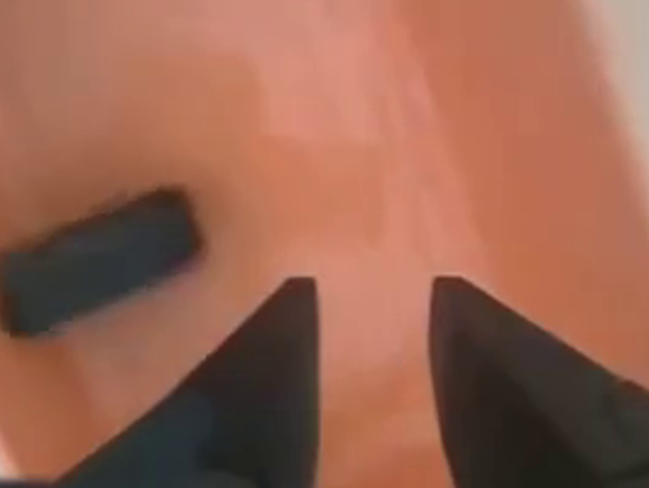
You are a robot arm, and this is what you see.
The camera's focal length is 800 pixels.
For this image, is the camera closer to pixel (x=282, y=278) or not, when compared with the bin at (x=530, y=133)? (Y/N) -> N
